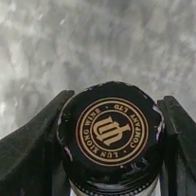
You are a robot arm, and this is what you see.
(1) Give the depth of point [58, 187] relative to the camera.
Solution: 4.5 inches
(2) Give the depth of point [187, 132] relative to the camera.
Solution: 4.0 inches
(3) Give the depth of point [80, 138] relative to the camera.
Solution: 4.5 inches
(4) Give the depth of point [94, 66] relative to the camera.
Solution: 11.1 inches
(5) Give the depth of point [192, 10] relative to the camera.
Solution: 11.6 inches
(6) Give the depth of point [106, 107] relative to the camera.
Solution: 4.7 inches
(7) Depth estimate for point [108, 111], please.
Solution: 4.6 inches
